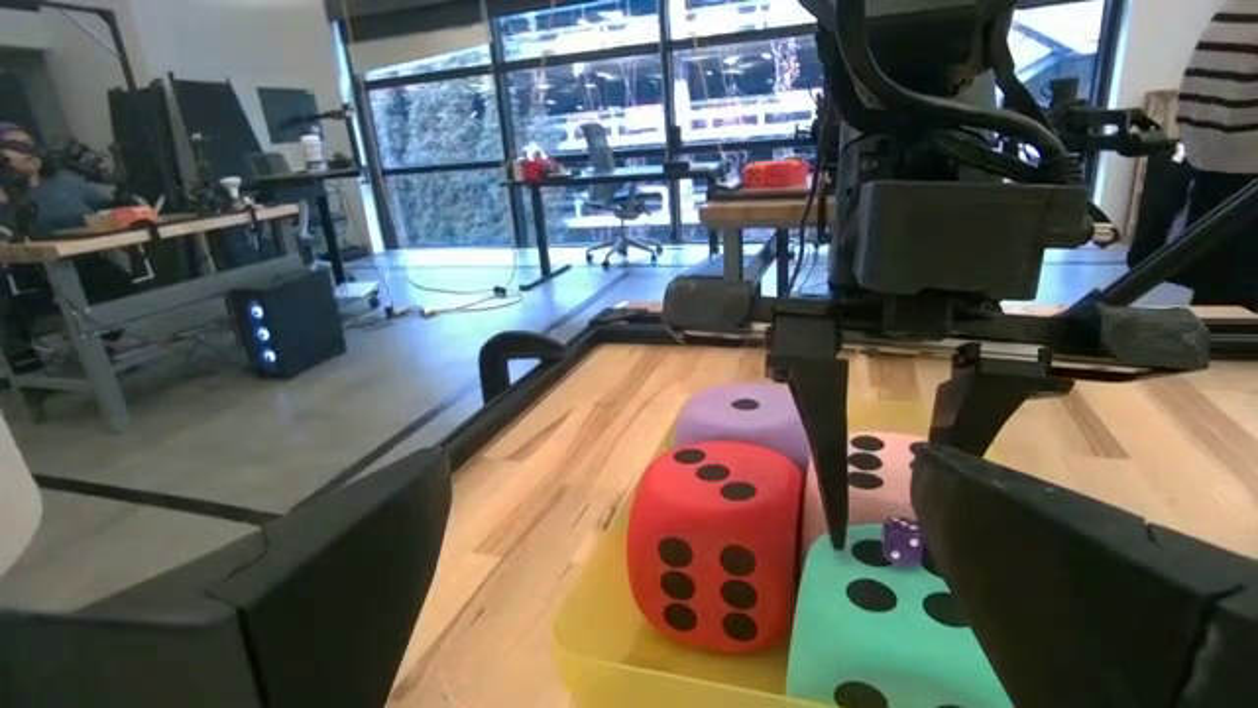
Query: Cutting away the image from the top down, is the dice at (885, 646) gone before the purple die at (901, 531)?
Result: no
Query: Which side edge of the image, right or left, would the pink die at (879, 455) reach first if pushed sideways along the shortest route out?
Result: right
